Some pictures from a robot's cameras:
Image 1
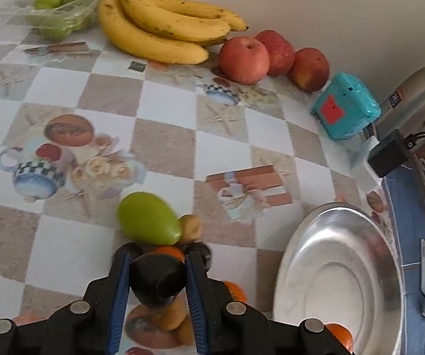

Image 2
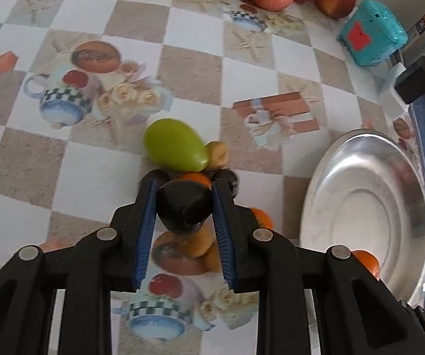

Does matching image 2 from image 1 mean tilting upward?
no
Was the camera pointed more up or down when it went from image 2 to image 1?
up
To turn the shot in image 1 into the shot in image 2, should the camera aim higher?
no
